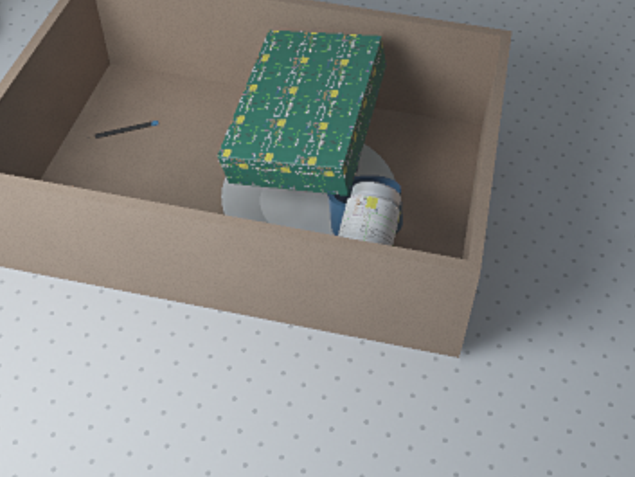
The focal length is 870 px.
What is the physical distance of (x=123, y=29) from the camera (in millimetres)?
1261

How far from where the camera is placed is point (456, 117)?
1.244m

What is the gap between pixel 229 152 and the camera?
1054 millimetres

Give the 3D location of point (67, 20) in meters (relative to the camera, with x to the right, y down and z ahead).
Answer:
(-0.336, -0.293, 1.158)

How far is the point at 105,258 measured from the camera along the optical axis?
1.022m

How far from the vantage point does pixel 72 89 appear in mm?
1216

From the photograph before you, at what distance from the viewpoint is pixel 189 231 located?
0.941 metres

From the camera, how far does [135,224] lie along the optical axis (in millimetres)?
953

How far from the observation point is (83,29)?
47.65 inches

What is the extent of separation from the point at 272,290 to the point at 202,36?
1.442 ft

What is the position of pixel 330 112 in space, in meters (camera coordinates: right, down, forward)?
(0.015, -0.156, 1.061)

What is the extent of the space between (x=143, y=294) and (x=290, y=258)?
0.229m

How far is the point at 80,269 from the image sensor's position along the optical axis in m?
1.054

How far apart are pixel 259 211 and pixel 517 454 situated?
1.445ft

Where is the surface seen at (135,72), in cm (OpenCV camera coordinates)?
(-27.6, -25.2, 131.0)
